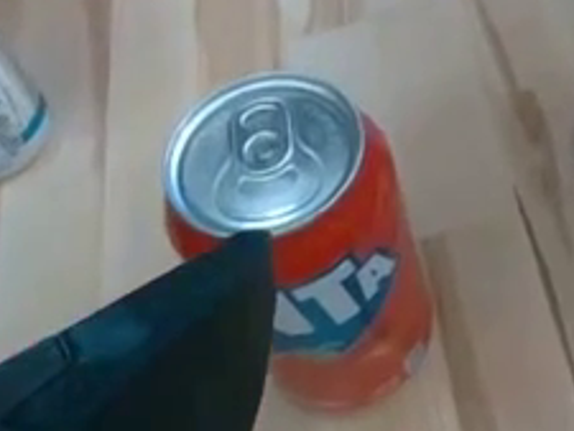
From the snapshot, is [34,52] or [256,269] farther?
[34,52]

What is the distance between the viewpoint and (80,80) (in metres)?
0.434

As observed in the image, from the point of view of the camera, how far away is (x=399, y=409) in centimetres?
30.6

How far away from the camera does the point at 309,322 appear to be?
0.790 ft

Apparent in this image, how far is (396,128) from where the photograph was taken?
0.372 meters

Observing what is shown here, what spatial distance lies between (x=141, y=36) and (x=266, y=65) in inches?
2.86

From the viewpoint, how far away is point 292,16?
425mm

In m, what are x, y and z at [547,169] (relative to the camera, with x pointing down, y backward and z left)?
(-0.019, -0.340, -0.110)

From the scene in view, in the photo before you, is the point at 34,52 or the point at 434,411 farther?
the point at 34,52

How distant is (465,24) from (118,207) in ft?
0.595

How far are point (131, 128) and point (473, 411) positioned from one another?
0.687 ft

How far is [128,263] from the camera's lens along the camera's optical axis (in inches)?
14.56

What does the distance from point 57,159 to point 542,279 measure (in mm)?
228

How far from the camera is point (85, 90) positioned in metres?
0.430

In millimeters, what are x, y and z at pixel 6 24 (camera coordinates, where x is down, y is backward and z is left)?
(-102, -470, 145)

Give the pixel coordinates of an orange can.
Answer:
(287, 243)

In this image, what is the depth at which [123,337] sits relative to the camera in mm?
80

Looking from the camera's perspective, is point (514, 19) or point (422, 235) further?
point (514, 19)
